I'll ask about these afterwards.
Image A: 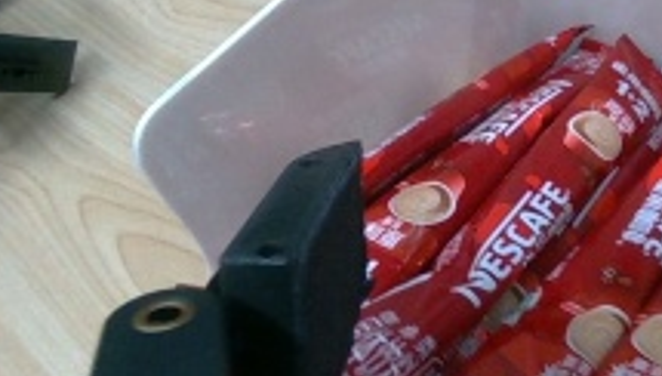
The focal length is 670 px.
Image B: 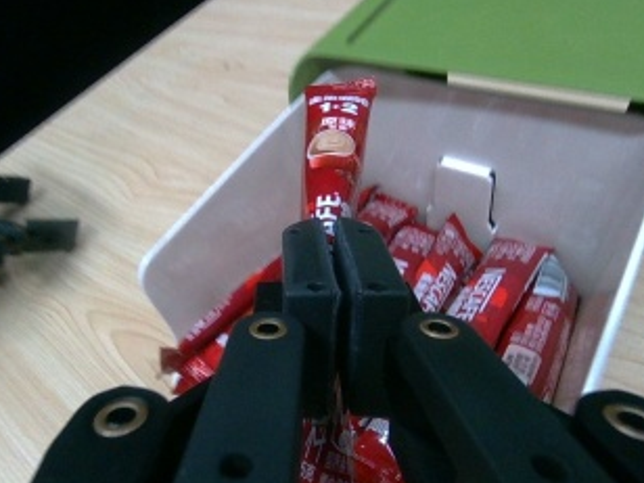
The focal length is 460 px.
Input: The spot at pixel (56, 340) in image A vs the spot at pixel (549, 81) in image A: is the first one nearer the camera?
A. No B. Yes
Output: A.
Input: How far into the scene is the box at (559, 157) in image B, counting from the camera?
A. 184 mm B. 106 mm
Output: A.
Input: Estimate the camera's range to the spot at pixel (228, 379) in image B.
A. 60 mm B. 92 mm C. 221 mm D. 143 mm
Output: A.
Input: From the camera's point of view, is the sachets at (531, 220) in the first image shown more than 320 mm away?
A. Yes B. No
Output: B.
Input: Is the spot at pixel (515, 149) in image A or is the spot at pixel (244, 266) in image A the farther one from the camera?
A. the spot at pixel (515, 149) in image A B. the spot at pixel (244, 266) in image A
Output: A.
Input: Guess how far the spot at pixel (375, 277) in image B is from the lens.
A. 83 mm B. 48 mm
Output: A.
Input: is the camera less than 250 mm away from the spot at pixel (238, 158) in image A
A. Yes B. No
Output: A.
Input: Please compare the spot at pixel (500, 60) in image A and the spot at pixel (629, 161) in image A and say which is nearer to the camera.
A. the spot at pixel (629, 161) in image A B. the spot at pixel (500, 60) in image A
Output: A.
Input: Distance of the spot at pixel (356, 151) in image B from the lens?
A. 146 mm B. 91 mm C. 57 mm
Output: A.
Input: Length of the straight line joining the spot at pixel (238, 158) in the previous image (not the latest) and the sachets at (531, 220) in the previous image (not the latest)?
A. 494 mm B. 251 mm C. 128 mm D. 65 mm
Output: D.
